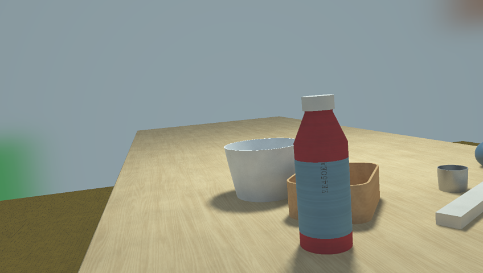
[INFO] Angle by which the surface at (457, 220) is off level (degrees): 90
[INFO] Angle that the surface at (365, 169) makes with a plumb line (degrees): 0
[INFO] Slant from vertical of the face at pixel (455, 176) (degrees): 2
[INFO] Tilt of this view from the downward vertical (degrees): 83
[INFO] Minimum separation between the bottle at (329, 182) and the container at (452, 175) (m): 0.202
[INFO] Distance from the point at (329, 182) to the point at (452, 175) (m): 0.247
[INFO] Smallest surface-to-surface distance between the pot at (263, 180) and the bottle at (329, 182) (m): 0.120
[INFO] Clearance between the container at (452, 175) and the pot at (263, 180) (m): 0.182
